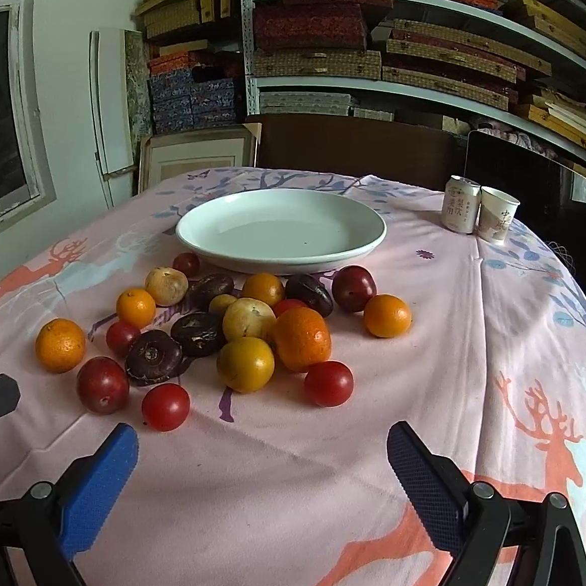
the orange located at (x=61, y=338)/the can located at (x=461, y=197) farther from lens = can
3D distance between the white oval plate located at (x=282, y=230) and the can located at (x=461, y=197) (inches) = 11.8
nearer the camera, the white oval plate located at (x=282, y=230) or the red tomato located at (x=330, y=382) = red tomato
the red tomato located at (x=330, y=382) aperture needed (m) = 0.031
